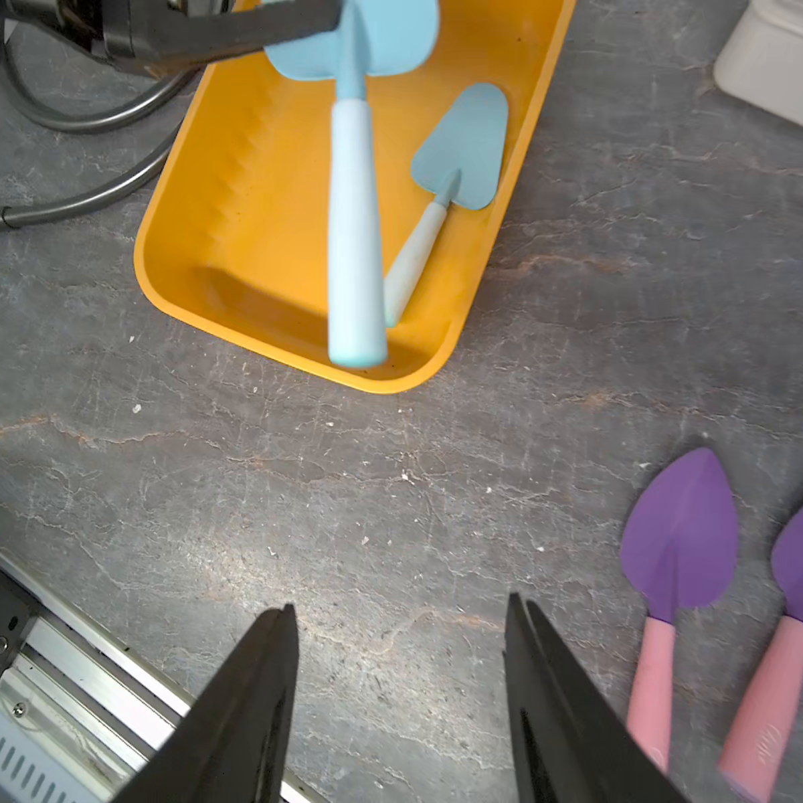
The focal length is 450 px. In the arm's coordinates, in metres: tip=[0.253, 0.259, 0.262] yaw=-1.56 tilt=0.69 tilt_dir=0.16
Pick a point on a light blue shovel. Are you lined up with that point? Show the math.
Light blue shovel: pixel (382, 40)
Where the gripper would land, going straight down: (434, 539)
Error right in the picture ≈ -0.014 m
Error up in the picture ≈ 0.206 m
Picture right, in the arm's axes = (cos(yaw), sin(yaw)) = (cos(-1.56), sin(-1.56)) = (0.011, -1.000)
Picture up, in the arm's axes = (-sin(yaw), cos(yaw)) = (1.000, 0.011)
Move = error right × picture right + error up × picture up = -0.014 × (0.011, -1.000) + 0.206 × (1.000, 0.011) = (0.206, 0.016) m
New position = tip + move = (0.253, 0.259) + (0.206, 0.016) = (0.459, 0.275) m
Length of the move = √(0.206² + 0.016²) = 0.207 m
Lined up (within 0.02 m)? 0.207 ≥ 0.02, so no
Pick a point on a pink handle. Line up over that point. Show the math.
Pink handle: pixel (770, 704)
Where the gripper would land, going straight down: (434, 539)
Error right in the picture ≈ 0.206 m
Error up in the picture ≈ -0.084 m
Picture right, in the arm's axes = (cos(yaw), sin(yaw)) = (cos(-1.56), sin(-1.56)) = (0.011, -1.000)
Picture up, in the arm's axes = (-sin(yaw), cos(yaw)) = (1.000, 0.011)
Move = error right × picture right + error up × picture up = 0.206 × (0.011, -1.000) + (-0.084) × (1.000, 0.011) = (-0.082, -0.207) m
New position = tip + move = (0.253, 0.259) + (-0.082, -0.207) = (0.171, 0.052) m
Length of the move = √((-0.082)² + (-0.207)²) = 0.223 m
Lined up already (within 0.02 m)? 0.223 ≥ 0.02, so no
